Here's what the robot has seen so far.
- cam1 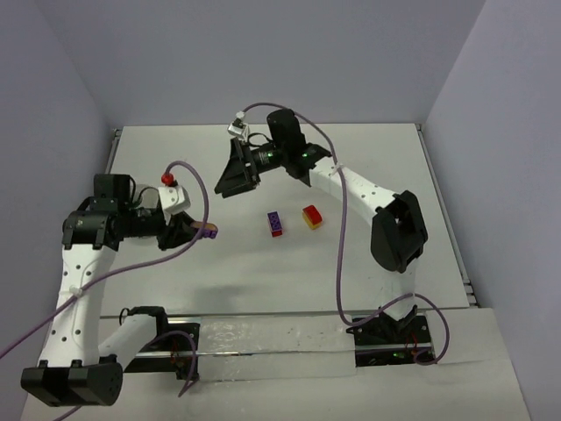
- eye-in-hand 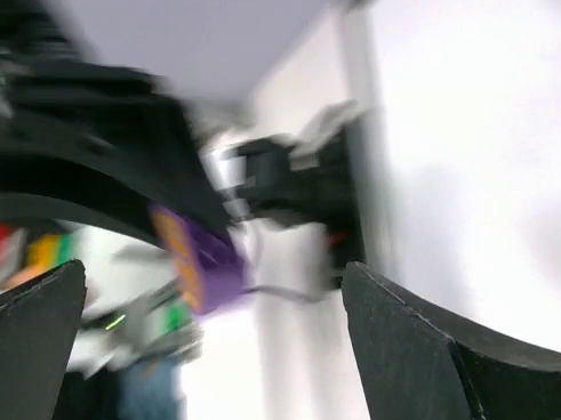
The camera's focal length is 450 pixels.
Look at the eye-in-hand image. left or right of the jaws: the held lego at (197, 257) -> Left
